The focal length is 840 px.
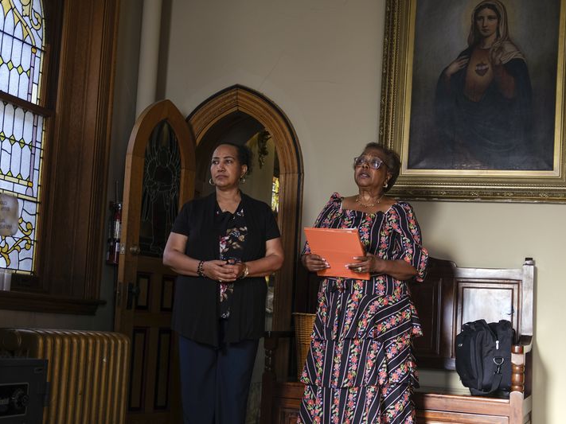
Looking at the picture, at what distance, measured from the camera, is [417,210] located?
5.23 meters

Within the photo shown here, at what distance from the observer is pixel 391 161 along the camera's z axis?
4430 millimetres

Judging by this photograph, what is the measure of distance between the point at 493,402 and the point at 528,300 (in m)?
0.77

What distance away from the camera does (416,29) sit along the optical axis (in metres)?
5.40

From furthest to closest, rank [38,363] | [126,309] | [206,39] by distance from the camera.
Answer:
1. [206,39]
2. [126,309]
3. [38,363]

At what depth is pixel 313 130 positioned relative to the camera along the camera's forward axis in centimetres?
559

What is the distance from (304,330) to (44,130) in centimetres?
200

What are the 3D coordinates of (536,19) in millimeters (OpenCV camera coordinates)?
(1557, -1185, 5161)

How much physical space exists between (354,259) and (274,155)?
14.8 feet

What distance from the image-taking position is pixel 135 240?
16.3ft

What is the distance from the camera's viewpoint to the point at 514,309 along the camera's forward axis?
495cm

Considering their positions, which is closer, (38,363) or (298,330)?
(38,363)

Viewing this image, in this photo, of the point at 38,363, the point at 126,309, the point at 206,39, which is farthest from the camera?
the point at 206,39

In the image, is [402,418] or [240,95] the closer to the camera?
[402,418]

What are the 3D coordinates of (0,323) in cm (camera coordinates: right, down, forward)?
(-146, 58, 431)

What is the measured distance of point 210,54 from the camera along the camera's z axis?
5916 mm

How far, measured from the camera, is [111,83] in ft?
17.6

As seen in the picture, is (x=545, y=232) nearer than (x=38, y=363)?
No

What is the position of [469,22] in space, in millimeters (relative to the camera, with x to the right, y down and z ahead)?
(1179, -1199, 5305)

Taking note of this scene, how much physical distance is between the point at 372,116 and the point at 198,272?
2011mm

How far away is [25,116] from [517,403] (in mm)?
3182

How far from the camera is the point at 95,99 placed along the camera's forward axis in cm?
527

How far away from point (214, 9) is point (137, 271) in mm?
2039
